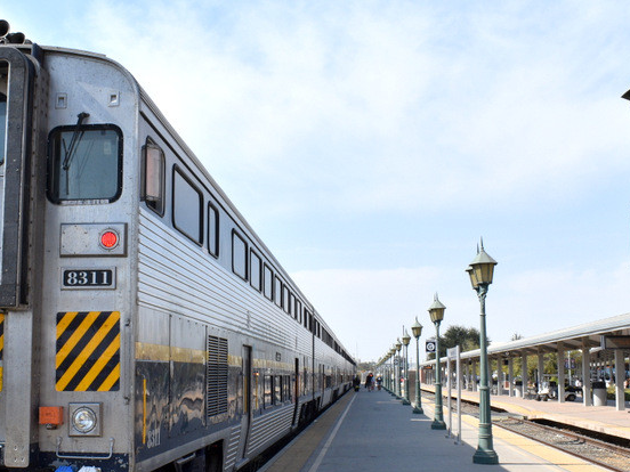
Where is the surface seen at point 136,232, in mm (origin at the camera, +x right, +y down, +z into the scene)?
(-1362, -31, 5674)

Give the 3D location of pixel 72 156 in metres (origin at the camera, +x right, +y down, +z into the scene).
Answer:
(-1.90, -0.62, 5.82)

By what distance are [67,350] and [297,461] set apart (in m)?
8.76

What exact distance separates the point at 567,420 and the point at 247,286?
14879mm

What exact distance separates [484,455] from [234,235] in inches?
255

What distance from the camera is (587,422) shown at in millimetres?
21252

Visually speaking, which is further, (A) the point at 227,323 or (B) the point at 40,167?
(A) the point at 227,323

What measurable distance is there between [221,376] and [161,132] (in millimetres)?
3212

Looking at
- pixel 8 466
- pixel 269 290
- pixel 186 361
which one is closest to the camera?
pixel 8 466

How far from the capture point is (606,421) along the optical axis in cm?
2166

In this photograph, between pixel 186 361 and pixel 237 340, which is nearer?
pixel 186 361

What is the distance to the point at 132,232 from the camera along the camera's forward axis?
565cm

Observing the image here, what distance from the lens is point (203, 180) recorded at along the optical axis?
8.48m

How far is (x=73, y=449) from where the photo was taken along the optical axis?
17.1 feet

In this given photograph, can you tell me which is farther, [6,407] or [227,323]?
[227,323]

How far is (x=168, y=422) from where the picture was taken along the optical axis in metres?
6.26

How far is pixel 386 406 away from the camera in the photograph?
36904 mm

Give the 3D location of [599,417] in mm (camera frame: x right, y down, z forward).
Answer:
(8506, 5506, 23364)

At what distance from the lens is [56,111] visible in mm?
5909

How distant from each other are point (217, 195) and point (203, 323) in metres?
2.04

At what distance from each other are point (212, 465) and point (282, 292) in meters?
7.43

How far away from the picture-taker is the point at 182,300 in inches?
275

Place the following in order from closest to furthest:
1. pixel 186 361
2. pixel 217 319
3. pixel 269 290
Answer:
pixel 186 361
pixel 217 319
pixel 269 290
